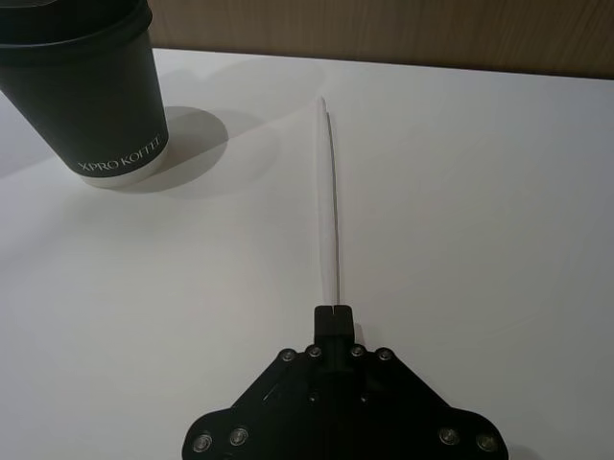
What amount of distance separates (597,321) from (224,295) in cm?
19.1

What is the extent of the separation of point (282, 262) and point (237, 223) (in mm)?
38

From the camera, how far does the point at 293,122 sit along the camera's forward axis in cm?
28.4

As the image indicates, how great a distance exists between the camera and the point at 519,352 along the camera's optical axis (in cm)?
18.0

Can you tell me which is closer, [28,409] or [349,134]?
[28,409]

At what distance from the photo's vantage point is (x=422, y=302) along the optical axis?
19.4 centimetres

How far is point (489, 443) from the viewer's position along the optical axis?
0.323ft

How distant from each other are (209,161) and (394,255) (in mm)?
138

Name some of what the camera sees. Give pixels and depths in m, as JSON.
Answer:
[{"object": "straw", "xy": [329, 191], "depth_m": 0.240}]

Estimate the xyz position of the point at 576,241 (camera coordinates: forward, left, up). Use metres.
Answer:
(0.221, -0.158, -0.007)

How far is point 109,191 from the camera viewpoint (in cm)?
23.7

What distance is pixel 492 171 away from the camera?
0.256 m

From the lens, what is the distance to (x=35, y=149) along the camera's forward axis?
0.857ft

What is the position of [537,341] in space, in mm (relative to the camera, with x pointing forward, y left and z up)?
(183, -112, -55)

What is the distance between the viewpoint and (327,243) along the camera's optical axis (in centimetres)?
21.4

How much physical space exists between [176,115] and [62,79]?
12.1 centimetres

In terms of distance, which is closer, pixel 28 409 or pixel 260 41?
pixel 28 409

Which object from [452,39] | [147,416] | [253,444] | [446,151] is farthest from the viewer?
[452,39]
